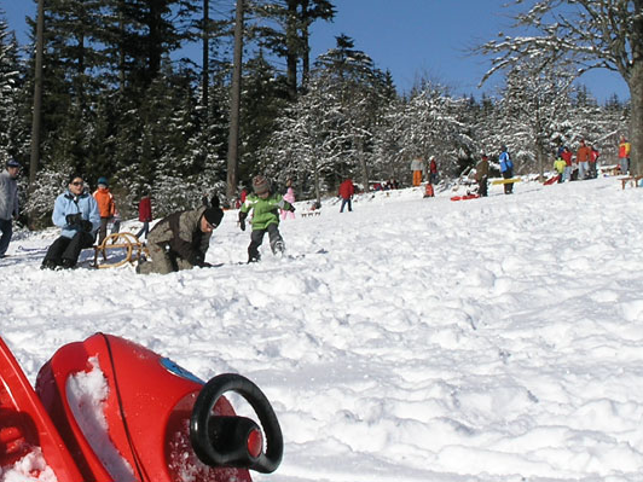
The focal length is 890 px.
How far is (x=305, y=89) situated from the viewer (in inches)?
1698

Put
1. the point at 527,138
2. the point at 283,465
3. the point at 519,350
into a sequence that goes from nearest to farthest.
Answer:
the point at 283,465, the point at 519,350, the point at 527,138

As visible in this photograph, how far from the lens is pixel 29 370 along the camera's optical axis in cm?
523

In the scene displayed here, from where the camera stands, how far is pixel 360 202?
29.2m

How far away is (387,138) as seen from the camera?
4892 centimetres

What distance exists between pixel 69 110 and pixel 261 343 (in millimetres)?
35269

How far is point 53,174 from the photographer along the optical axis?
111 feet

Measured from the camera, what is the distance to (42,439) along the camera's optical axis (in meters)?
2.14

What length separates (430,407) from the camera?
4.09 metres

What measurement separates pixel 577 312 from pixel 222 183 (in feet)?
114

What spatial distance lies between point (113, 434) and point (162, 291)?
6105 mm

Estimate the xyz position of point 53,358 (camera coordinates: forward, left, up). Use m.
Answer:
(2.58, 0.80, -0.35)

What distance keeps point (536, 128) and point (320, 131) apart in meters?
24.0

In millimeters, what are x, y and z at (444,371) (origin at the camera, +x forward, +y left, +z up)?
(4893, -617, -685)

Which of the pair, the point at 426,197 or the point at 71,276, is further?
the point at 426,197

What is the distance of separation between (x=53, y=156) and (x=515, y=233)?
29.3 meters

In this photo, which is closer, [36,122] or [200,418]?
[200,418]

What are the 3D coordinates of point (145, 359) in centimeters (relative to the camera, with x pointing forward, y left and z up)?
(242, 49, -33)

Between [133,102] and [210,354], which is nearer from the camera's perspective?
[210,354]

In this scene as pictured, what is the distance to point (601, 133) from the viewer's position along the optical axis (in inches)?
3096

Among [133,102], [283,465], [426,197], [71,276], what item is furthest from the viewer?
[133,102]

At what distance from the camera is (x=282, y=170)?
4359 cm

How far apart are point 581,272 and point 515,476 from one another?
4.92 m
